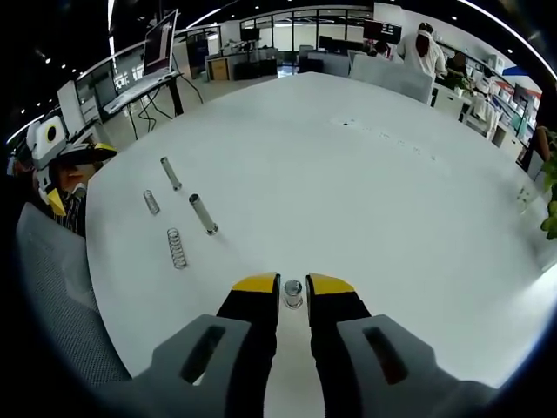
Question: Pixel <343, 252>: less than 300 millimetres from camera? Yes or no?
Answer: Yes

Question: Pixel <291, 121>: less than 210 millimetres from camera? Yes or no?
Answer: No

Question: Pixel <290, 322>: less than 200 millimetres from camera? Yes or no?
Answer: Yes

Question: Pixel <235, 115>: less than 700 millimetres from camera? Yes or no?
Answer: Yes

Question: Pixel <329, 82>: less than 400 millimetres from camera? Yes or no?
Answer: No

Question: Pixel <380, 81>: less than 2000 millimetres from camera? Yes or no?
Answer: Yes

